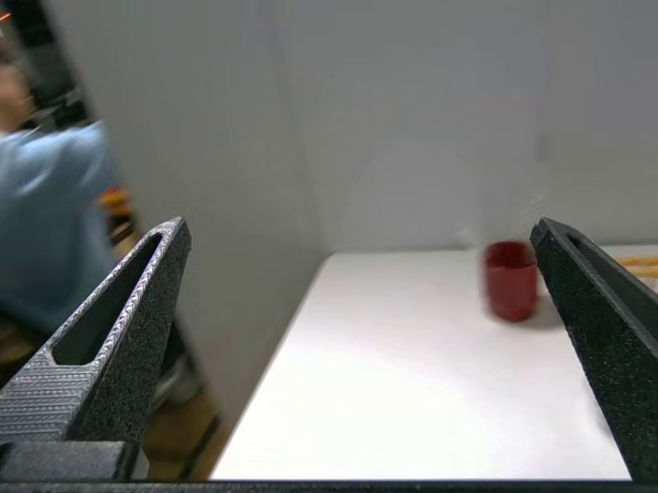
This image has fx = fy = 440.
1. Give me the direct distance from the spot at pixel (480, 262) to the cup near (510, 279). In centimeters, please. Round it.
17 centimeters
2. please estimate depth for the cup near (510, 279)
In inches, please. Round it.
22 inches
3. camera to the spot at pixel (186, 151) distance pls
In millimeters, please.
865 millimeters
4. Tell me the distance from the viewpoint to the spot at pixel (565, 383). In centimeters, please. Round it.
50 centimeters
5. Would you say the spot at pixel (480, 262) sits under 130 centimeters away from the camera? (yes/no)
yes
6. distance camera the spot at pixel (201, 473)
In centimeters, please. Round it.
140 centimeters
